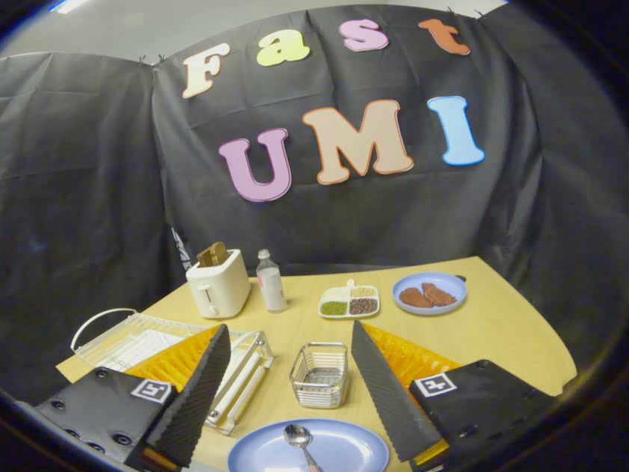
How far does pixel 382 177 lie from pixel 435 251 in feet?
1.151

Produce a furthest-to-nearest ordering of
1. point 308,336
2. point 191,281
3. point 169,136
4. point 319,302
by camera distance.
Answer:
point 169,136 → point 319,302 → point 191,281 → point 308,336

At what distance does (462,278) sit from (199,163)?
3.614ft

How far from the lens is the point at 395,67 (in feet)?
2.120

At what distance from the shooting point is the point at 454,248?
2.572 feet

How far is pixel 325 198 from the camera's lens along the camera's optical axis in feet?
2.808

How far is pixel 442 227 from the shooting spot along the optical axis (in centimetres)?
77.9

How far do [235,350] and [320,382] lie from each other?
0.667 feet

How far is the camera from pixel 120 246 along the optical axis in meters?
0.745

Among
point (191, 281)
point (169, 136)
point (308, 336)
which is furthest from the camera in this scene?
point (169, 136)

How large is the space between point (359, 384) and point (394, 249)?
1.929 feet

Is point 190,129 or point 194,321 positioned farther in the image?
point 190,129

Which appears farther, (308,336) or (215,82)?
(215,82)

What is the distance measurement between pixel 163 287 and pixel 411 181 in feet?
3.637

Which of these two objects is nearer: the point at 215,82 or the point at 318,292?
the point at 318,292

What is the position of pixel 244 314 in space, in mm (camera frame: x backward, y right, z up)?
(-624, -187, -247)

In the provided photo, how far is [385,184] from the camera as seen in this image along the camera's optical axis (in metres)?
0.791

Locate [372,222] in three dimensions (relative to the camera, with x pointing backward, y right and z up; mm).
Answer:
(-840, 205, 53)

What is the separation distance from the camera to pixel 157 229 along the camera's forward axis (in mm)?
931

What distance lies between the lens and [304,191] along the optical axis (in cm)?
86.7

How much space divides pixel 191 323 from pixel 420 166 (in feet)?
2.978

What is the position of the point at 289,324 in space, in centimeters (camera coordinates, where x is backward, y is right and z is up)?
(-56.1, -5.8, -24.7)

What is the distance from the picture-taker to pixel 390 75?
66.4cm
